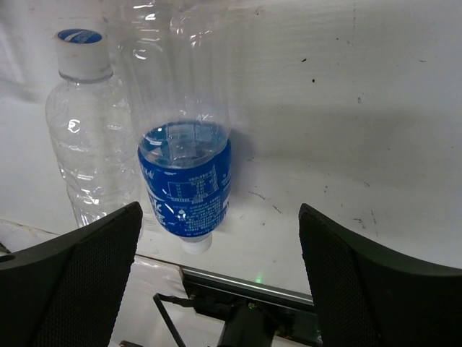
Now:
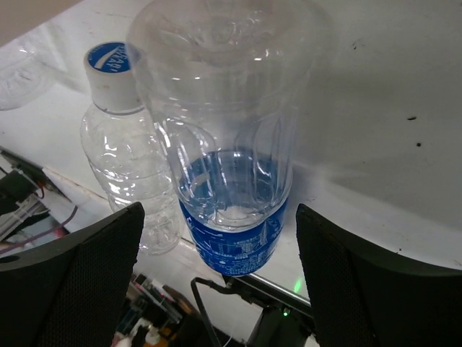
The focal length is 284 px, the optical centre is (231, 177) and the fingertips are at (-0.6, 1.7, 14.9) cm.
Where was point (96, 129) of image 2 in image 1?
[61, 100]
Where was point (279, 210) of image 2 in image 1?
[225, 155]
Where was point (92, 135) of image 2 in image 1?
[58, 107]
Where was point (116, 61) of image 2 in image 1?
[82, 37]
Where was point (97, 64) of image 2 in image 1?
[66, 38]
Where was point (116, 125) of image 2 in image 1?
[81, 95]
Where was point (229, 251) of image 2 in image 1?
[186, 191]
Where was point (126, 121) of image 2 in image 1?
[92, 90]
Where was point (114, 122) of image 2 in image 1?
[79, 92]
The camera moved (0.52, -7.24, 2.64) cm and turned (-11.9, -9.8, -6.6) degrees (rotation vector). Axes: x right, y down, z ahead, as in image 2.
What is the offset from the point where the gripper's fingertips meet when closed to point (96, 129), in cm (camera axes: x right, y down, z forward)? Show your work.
In image 1: (61, 100)
Lens distortion: small
Without the rotation = (61, 100) rotated by (11.9, 9.8, 6.6) degrees = (123, 24)
Shift in y = 24 - 129 = -105 px
Pixels from centre = 24 - 177 = -153 px
Depth = (focal length × move down - pixels from centre × move ahead) / shift = (284 × (-7.24) - (-153) × 2.64) / (-105) = (-2056.16 - (-403.92)) / (-105) = -1652.24 / (-105) = 15.7 cm
Right of the camera = (x - centre x) × depth / focal length = (96 - 231) × 15.7 / 284 = -7.5 cm
Down from the camera = (y - centre y) × depth / focal length = (129 - 177) × 15.7 / 284 = -2.7 cm
Offset = (right, down, depth) - fingertips = (-7.5, -2.7, 15.7) - (-0.6, 1.7, 14.9) = (-6.9, -4.4, 0.8) cm
Between the fingers? no
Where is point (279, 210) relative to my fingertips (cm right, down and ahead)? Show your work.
In image 1: (225, 155)
Lens distortion: small
Without the rotation = (225, 155) rotated by (11.9, 9.8, 6.6) degrees = (281, 95)
Shift in y = 95 - 210 = -115 px
Pixels from centre = 95 - 177 = -82 px
Depth = (focal length × move down - pixels from centre × move ahead) / shift = (284 × (-7.24) - (-82) × 2.64) / (-115) = (-2056.16 - (-216.48)) / (-115) = -1839.68 / (-115) = 16.0 cm
Right of the camera = (x - centre x) × depth / focal length = (279 - 231) × 16.0 / 284 = 2.7 cm
Down from the camera = (y - centre y) × depth / focal length = (210 - 177) × 16.0 / 284 = 1.9 cm
Offset = (right, down, depth) - fingertips = (2.7, 1.9, 16.0) - (-0.6, 1.7, 14.9) = (3.3, 0.2, 1.1) cm
Between the fingers? maybe
